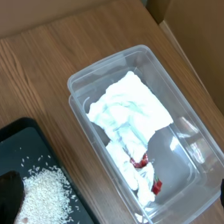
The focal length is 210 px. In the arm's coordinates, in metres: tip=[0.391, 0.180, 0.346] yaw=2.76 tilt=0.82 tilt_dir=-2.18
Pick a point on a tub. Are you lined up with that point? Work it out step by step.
Tub: pixel (199, 144)
Spot straight below the gripper: (81, 181)
Offset right in the image ≈ 0.231 m
Offset up in the image ≈ 0.076 m
Image right, in the arm's axes = (cos(yaw), sin(yaw)) = (cos(2.76), sin(2.76)) = (-0.928, 0.372)
Image up, in the arm's axes = (-sin(yaw), cos(yaw)) = (-0.372, -0.928)
Move = offset right * image right + offset up * image up = 0.231 * (-0.928, 0.372) + 0.076 * (-0.372, -0.928) = (-0.243, 0.015) m
New position = tip + move = (0.391, 0.180) + (-0.243, 0.015) = (0.148, 0.195) m
Distance to move = sqrt((-0.243)^2 + 0.015^2) = 0.243 m
Lined up (within 0.02 m)? 0.243 >= 0.02, so no
